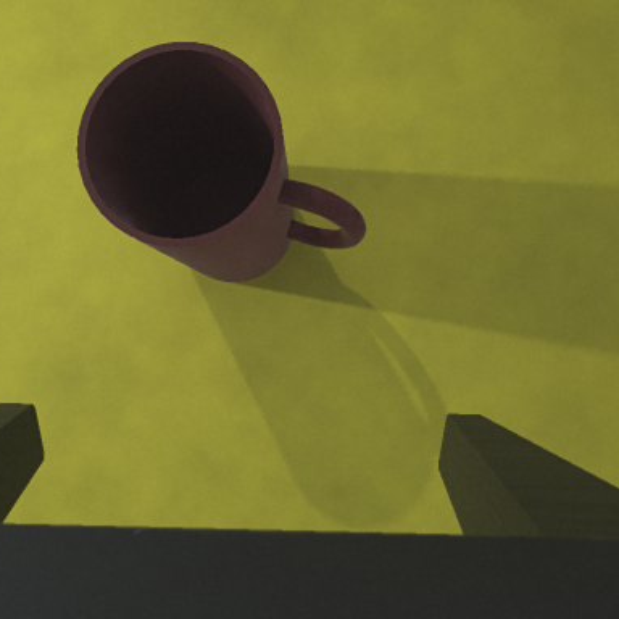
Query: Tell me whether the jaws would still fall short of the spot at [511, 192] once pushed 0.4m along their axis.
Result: No.
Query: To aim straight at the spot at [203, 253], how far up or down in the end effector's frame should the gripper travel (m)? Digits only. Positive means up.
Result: 0.028
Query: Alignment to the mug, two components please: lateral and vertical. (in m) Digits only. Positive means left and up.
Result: 0.038, 0.057
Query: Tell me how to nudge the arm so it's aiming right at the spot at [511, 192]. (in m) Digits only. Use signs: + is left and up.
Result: -0.139, 0.041
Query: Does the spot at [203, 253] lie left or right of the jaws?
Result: left
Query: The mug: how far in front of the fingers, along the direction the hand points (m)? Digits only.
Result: 0.169
